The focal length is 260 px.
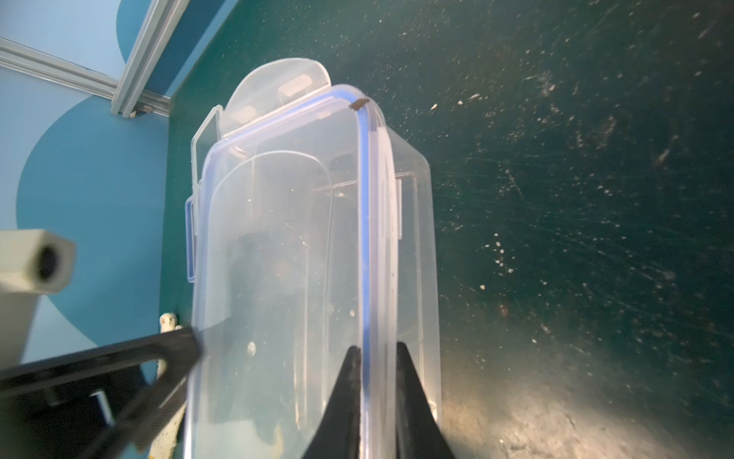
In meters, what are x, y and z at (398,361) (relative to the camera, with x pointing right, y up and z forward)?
(0.010, -0.044, 0.084)

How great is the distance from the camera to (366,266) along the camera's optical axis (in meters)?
0.094

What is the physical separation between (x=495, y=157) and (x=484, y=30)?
0.077 m

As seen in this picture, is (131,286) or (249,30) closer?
(249,30)

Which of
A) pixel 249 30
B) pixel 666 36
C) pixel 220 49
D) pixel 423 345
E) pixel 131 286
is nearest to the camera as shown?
pixel 666 36

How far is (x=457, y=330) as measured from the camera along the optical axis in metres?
0.156

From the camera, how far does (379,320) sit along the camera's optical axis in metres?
0.090

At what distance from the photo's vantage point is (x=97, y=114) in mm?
531

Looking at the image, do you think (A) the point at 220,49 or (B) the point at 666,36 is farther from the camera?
(A) the point at 220,49

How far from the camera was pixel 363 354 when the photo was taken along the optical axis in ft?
0.292

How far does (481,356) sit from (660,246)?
0.094 meters

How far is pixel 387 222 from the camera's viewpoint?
0.097 m

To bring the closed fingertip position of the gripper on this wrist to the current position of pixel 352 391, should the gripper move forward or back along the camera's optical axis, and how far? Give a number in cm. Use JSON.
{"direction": "back", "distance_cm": 2.3}

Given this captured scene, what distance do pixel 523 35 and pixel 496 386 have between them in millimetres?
184

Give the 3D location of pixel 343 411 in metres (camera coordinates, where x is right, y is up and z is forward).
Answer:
(-0.006, -0.046, 0.065)

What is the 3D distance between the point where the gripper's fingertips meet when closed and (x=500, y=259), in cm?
9.3

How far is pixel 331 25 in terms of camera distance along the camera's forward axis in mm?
256

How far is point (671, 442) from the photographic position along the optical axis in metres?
0.102

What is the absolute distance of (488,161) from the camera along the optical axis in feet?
0.503

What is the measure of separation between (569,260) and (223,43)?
21.13 inches

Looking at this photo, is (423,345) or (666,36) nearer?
(666,36)

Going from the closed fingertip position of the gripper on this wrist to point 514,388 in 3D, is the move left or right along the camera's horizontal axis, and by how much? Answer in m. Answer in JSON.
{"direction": "right", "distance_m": 0.077}

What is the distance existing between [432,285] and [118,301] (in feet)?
2.101

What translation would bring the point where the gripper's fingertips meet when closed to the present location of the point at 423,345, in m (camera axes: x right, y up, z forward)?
(0.035, -0.028, 0.072)

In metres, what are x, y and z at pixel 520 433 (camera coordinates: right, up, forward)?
(0.078, -0.104, 0.133)

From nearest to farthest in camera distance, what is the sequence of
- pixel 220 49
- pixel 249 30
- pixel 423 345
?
pixel 423 345, pixel 249 30, pixel 220 49

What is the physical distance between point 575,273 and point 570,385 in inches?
1.95
